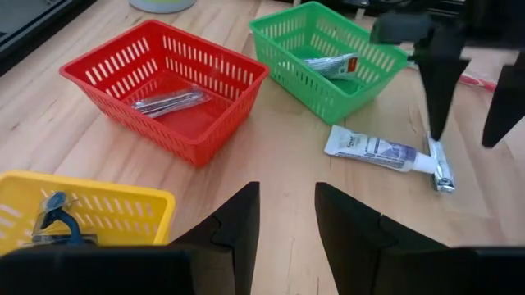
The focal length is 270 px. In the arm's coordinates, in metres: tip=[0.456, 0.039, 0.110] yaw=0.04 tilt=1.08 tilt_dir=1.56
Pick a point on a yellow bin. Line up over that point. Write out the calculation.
Yellow bin: pixel (120, 212)
Going straight down, the gripper lands at: (267, 277)
Error right in the picture ≈ -0.104 m
Error up in the picture ≈ 0.029 m
Picture right, in the arm's axes = (cos(yaw), sin(yaw)) = (cos(0.04), sin(0.04)) = (0.999, 0.040)
Picture up, in the arm's axes = (-sin(yaw), cos(yaw)) = (-0.040, 0.999)
Move = error right × picture right + error up × picture up = -0.104 × (0.999, 0.040) + 0.029 × (-0.040, 0.999) = (-0.105, 0.025) m
Target = tip + move = (0.456, 0.039) + (-0.105, 0.025) = (0.351, 0.064) m
Distance to move = √((-0.105)² + 0.025²) = 0.108 m
Already lined up (within 0.02 m)? 0.108 ≥ 0.02, so no
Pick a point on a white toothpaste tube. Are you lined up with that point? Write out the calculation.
White toothpaste tube: pixel (350, 144)
Going straight down, the gripper lands at: (267, 277)
Error right in the picture ≈ 0.081 m
Error up in the picture ≈ 0.118 m
Picture right, in the arm's axes = (cos(yaw), sin(yaw)) = (cos(0.04), sin(0.04)) = (0.999, 0.040)
Picture up, in the arm's axes = (-sin(yaw), cos(yaw)) = (-0.040, 0.999)
Move = error right × picture right + error up × picture up = 0.081 × (0.999, 0.040) + 0.118 × (-0.040, 0.999) = (0.076, 0.121) m
Target = tip + move = (0.456, 0.039) + (0.076, 0.121) = (0.532, 0.160) m
Distance to move = √(0.076² + 0.121²) = 0.143 m
Lined up (within 0.02 m)? 0.143 ≥ 0.02, so no
